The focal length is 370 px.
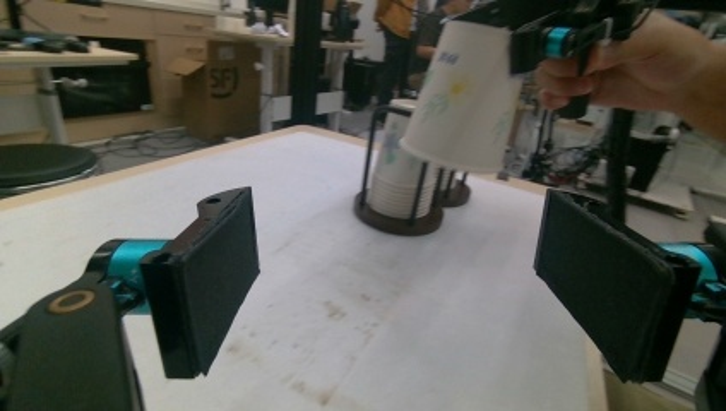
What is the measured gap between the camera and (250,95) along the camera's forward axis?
2.681m

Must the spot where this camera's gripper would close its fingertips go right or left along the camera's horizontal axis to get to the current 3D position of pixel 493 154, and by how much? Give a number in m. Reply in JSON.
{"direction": "right", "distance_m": 0.072}

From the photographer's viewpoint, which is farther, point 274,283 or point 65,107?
point 65,107

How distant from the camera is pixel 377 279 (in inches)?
12.73

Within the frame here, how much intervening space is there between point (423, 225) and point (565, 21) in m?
0.240

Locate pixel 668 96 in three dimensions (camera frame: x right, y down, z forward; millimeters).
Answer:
(233, -83, 282)

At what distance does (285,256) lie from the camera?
0.341 metres

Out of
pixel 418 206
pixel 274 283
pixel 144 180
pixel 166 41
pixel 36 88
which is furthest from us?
pixel 166 41

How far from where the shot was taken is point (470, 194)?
517 mm

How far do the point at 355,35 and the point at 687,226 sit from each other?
305.1 centimetres

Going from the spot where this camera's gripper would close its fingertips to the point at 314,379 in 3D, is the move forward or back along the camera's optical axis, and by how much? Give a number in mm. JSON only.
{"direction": "forward", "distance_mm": 111}

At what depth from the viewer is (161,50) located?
8.310 feet

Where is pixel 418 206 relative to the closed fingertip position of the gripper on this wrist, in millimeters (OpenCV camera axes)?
(49, -6, 280)

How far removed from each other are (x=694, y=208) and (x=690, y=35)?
10.595 ft

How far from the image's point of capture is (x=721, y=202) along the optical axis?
111.86 inches

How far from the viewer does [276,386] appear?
218mm

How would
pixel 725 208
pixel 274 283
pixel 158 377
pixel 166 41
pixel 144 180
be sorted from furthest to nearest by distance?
1. pixel 725 208
2. pixel 166 41
3. pixel 144 180
4. pixel 274 283
5. pixel 158 377

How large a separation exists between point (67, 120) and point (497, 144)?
2.680 metres

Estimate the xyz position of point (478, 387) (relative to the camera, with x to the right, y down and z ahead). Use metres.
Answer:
(0.073, 0.116, 0.234)

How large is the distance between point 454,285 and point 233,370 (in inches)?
7.64

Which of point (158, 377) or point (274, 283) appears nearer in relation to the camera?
point (158, 377)

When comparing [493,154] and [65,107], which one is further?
[65,107]

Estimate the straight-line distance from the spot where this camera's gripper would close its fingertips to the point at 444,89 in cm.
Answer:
14.1

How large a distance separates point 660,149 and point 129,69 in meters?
3.559

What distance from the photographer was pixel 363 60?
362.0 centimetres

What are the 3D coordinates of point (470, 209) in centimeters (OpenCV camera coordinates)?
(14.0, 0.6, 48.9)

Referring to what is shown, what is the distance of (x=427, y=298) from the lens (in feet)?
1.013
